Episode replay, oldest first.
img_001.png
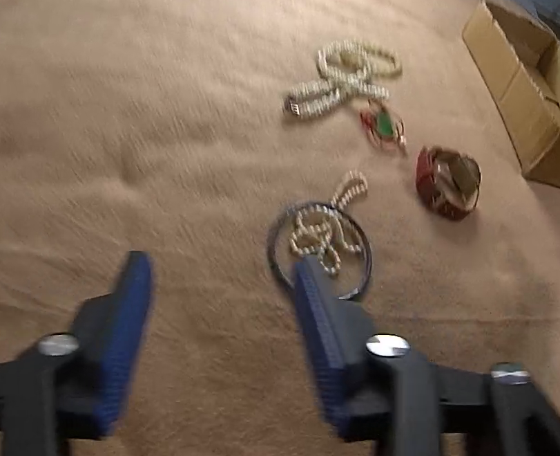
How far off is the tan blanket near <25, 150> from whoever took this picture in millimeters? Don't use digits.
two hundred forty-two millimetres
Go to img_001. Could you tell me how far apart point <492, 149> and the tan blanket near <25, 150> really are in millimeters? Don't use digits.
four hundred sixteen millimetres
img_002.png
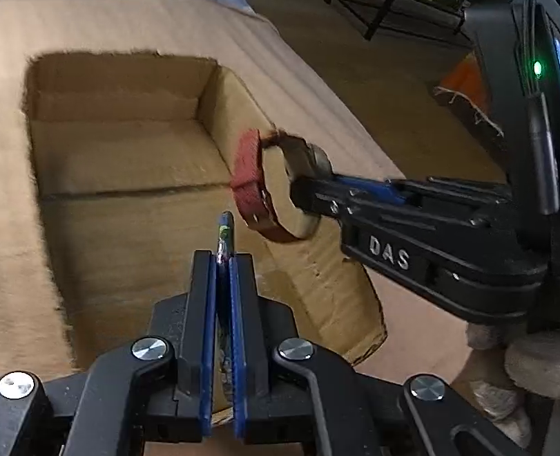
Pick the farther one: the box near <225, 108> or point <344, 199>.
the box near <225, 108>
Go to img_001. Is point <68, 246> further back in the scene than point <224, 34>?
no
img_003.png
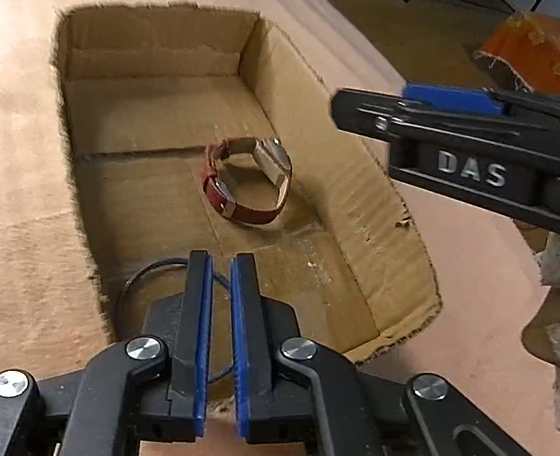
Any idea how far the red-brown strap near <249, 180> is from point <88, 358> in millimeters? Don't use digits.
one hundred fifty-eight millimetres
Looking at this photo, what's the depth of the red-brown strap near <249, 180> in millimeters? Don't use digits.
two hundred ninety-one millimetres
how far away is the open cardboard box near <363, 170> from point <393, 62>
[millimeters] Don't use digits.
one thousand one hundred fifteen millimetres
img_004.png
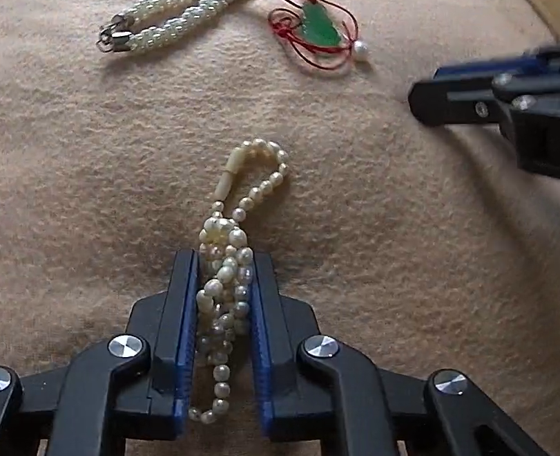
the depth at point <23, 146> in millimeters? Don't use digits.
one hundred twenty-eight millimetres
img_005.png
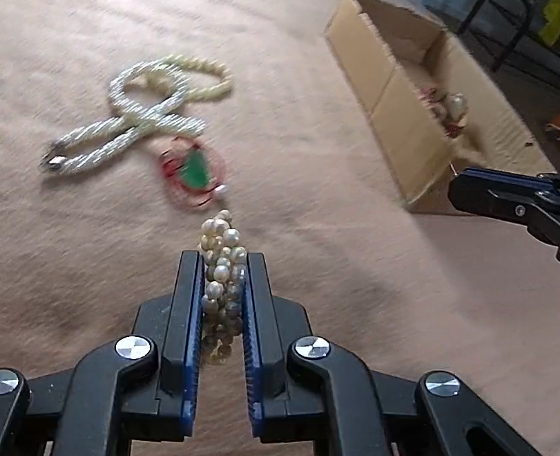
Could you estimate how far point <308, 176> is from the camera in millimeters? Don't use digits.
three hundred six millimetres
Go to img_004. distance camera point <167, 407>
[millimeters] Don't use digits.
sixty-seven millimetres
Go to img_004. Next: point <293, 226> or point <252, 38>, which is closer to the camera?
point <293, 226>
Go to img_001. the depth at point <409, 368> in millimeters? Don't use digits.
seventy-nine millimetres
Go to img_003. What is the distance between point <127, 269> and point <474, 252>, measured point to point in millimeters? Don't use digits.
two hundred ninety millimetres
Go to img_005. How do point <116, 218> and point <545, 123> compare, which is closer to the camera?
point <116, 218>
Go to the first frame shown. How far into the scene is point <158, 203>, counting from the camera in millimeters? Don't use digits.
two hundred fifty-eight millimetres
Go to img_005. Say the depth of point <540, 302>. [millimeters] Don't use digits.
three hundred fifty millimetres
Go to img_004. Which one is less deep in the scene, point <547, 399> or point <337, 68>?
point <547, 399>
